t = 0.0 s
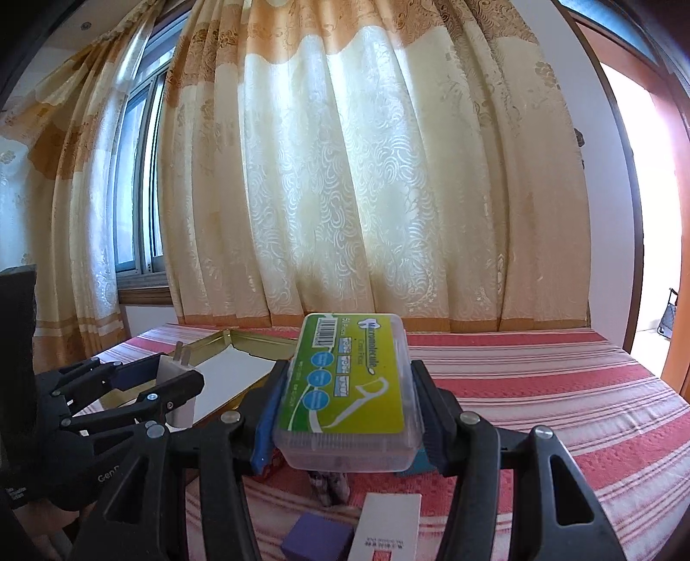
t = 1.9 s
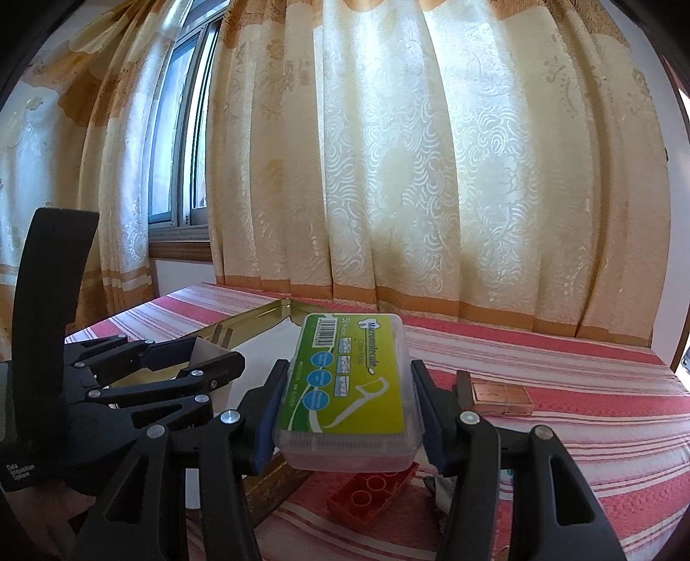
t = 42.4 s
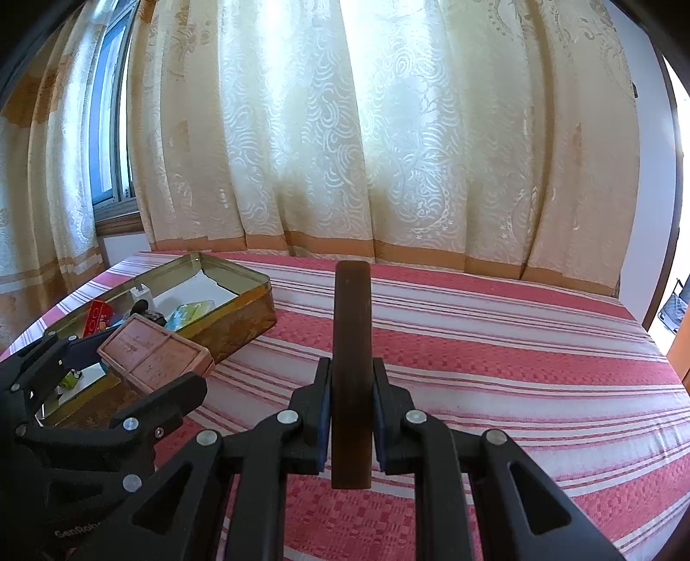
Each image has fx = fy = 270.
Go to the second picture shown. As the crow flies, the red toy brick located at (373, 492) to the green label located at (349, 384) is ten centimetres.
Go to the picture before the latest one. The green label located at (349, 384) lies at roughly ten centimetres from the camera.
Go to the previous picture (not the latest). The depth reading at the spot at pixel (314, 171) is forty-five centimetres.
